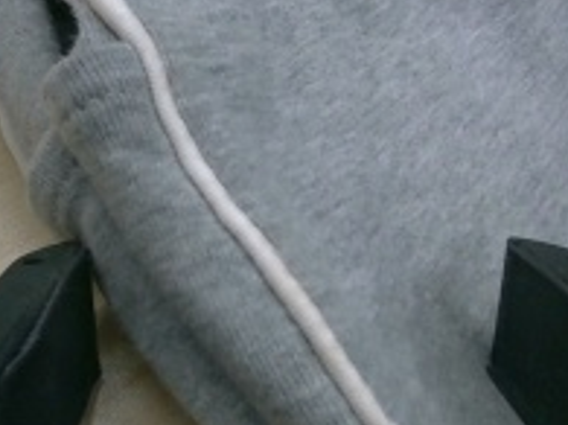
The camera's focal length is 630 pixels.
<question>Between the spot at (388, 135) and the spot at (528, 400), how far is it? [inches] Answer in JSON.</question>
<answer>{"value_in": 2}</answer>
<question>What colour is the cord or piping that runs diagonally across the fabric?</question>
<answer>It is a pale, off-white colour.</answer>
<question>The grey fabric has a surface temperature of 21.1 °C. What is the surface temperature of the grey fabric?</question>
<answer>21.1 °C</answer>
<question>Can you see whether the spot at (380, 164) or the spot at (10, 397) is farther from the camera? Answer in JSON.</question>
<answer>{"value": "spot at (380, 164)"}</answer>
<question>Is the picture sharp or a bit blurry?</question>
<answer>The picture is a bit soft and blurry, with little fine detail.</answer>
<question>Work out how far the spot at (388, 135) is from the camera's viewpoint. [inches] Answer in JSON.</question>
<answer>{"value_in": 5}</answer>
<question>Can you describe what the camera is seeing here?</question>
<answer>This is a close-up of soft grey fabric with a pale cord or piping running diagonally across it. Dark gripper fingers show at the lower left and right edges. A beige surface is partly visible on the left.</answer>
